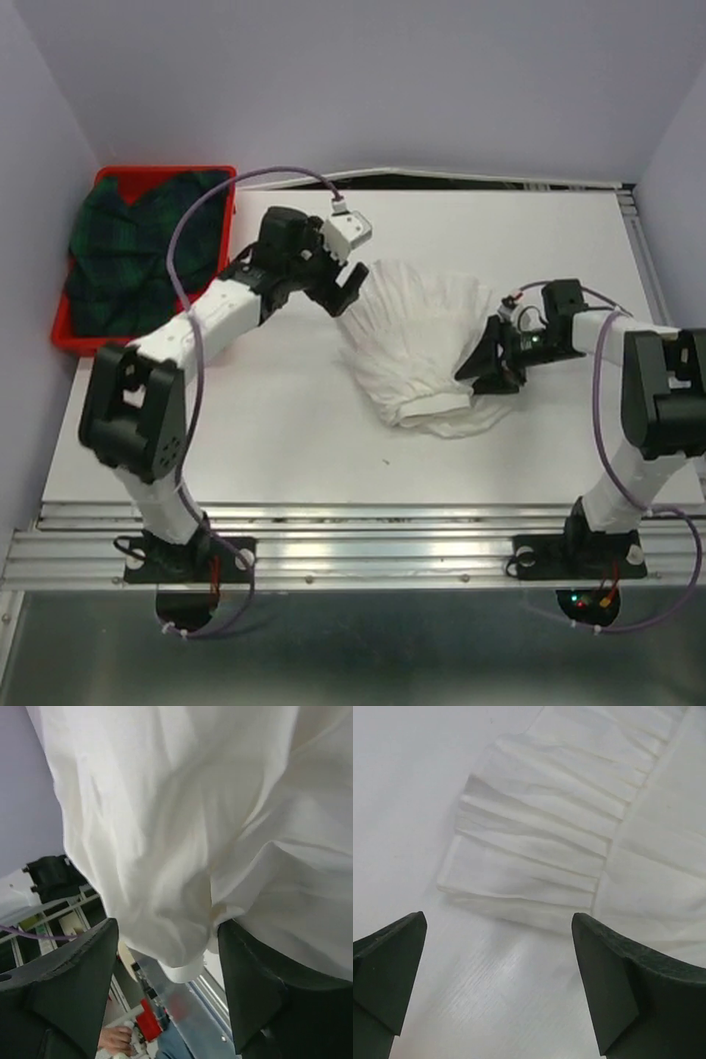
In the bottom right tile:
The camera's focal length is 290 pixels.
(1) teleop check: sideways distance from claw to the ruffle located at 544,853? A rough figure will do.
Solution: right: 4 cm
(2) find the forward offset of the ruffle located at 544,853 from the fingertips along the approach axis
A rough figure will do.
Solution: ~13 cm
